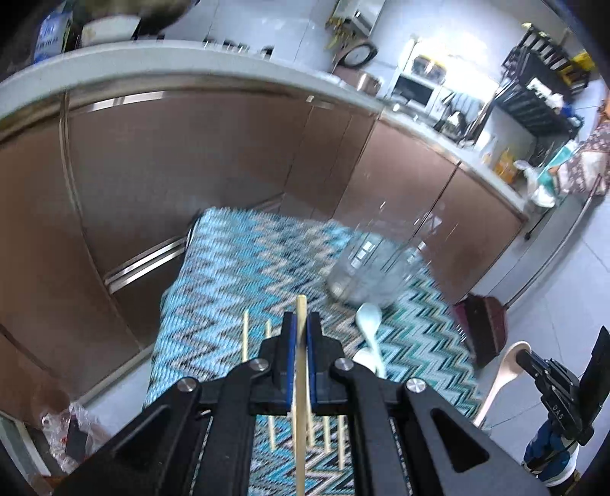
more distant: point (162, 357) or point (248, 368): point (162, 357)
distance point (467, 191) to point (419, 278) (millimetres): 674
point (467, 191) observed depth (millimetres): 864
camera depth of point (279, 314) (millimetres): 360
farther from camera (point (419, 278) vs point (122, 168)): point (419, 278)
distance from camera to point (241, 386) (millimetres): 67
